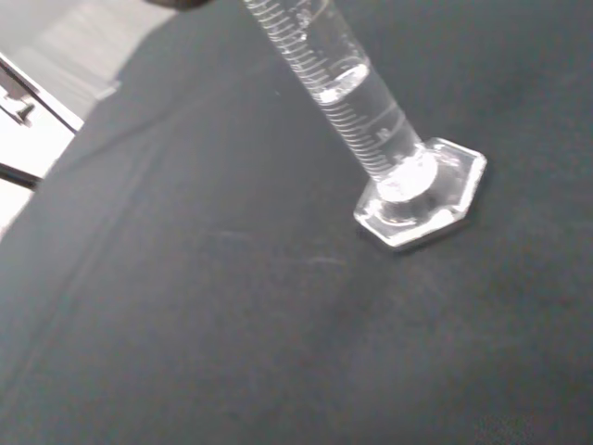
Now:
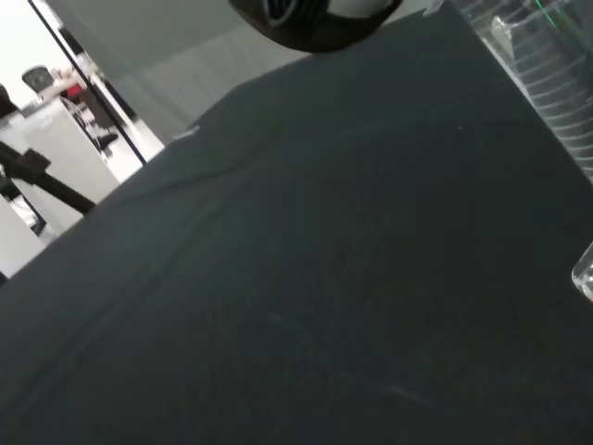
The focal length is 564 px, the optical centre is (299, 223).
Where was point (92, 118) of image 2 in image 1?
[5, 92]
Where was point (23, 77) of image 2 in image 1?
out of view
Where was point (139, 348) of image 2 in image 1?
[117, 285]
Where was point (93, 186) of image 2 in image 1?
[24, 163]
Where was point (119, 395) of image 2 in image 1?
[111, 322]
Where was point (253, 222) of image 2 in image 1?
[188, 162]
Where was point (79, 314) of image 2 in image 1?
[56, 273]
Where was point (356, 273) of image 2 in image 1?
[278, 184]
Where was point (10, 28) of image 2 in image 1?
out of view
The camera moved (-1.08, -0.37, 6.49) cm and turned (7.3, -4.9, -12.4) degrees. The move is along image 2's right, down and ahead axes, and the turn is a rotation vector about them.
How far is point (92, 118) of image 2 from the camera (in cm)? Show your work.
Match in image 1: (5, 92)
Lens distortion: small
Without the rotation = (5, 92) rotated by (-7.3, 4.9, 12.4) degrees = (95, 118)
Parallax in x = 95 - 92 = 3 px, too small to triangulate
Depth by eye ≈ 451.5 cm
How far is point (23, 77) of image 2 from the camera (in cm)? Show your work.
Match in image 1: out of view, so can't triangulate
Depth by eye ≈ 544.3 cm
